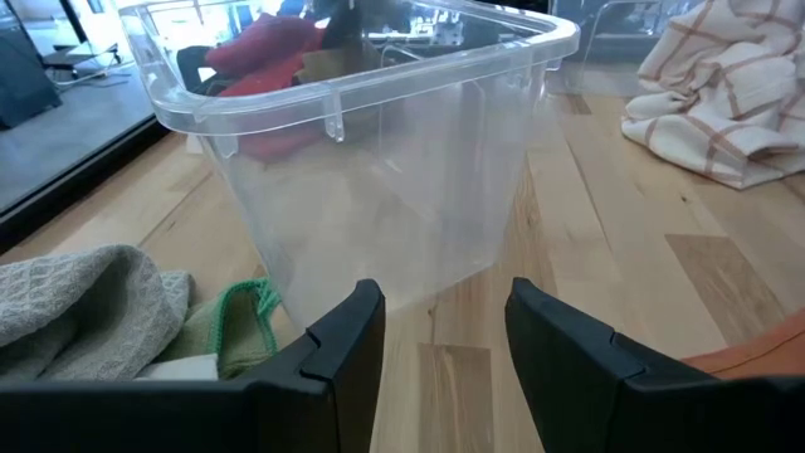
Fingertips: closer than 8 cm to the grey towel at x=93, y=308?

No.

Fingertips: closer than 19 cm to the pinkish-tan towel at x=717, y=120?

No.

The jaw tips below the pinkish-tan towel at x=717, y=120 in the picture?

Yes.

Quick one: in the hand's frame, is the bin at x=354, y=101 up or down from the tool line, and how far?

5.0 cm up.

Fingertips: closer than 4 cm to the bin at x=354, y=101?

No.

